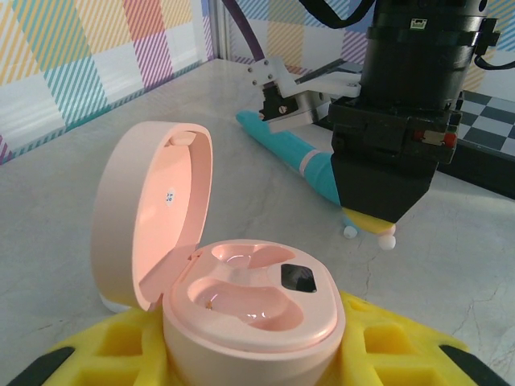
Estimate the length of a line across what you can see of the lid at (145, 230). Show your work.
Actual size ≈ 3.7 cm
Opposite edges: (131, 305), (167, 123)
Apparent size = √((167 - 131)² + (305 - 123)²) = 186 px
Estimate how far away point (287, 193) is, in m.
0.363
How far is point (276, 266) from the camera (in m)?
0.084
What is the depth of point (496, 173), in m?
0.352
